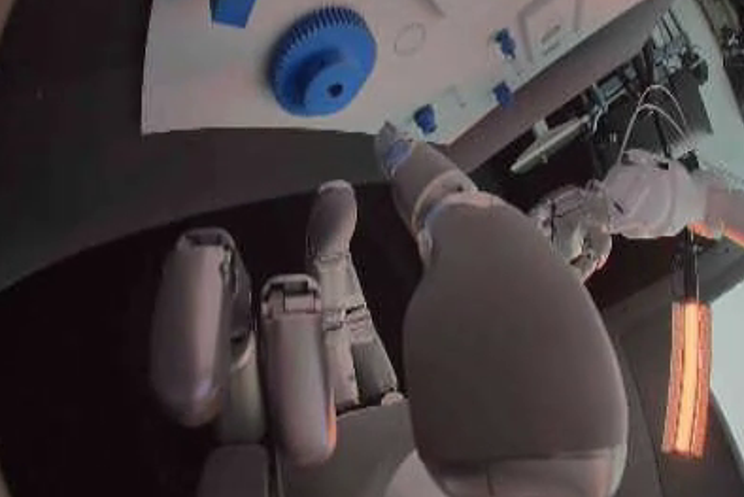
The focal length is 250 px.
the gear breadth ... 5.7 centimetres
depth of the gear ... 10.6 centimetres
